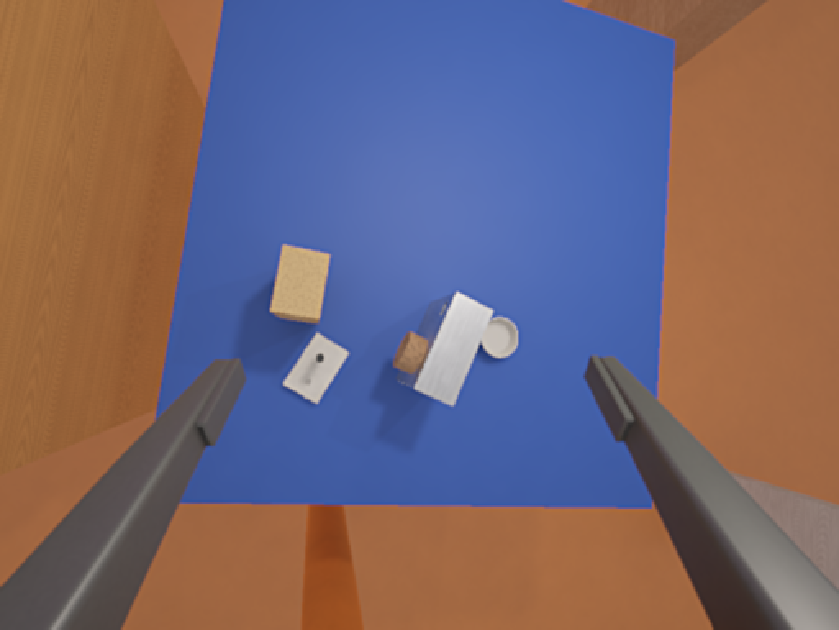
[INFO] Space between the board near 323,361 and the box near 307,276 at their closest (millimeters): 12
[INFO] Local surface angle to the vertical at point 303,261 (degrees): 90
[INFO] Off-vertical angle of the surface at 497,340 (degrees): 89
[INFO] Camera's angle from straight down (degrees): 15
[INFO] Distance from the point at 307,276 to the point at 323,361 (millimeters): 138
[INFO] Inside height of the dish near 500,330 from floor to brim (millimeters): 15
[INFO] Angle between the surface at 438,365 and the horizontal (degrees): 0
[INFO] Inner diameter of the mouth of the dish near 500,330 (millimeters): 53
